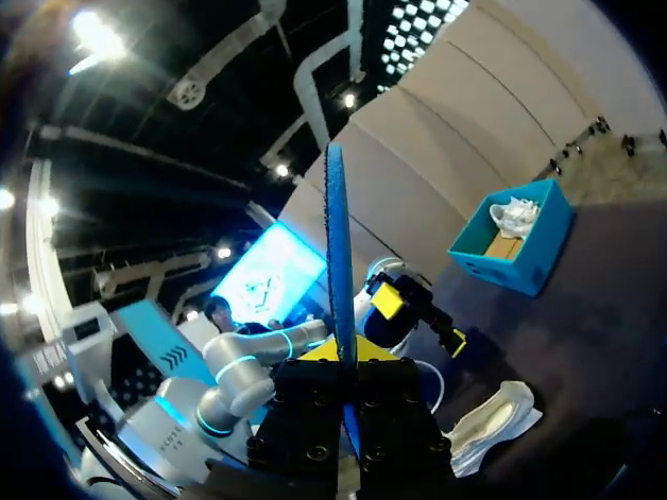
(1) Nearer to camera: the spot at pixel (221, 217), or the spot at pixel (288, 244)?
Solution: spot at pixel (288, 244)
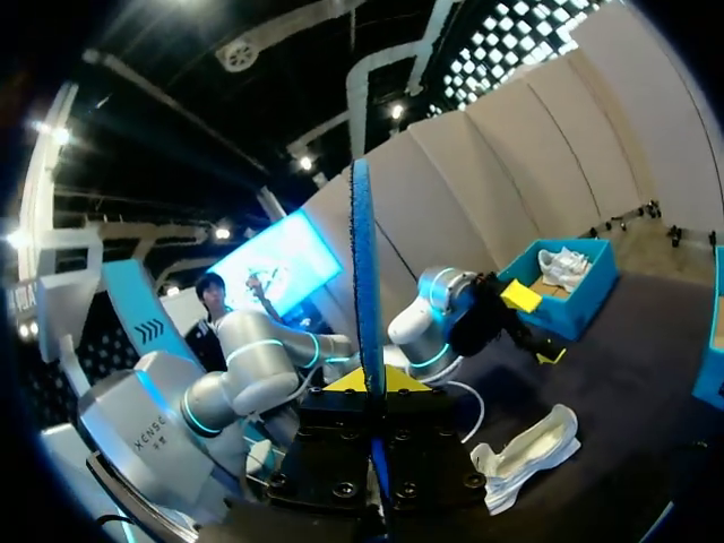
(2) Nearer to camera: the spot at pixel (345, 94), or the spot at pixel (434, 238)?
Solution: spot at pixel (434, 238)
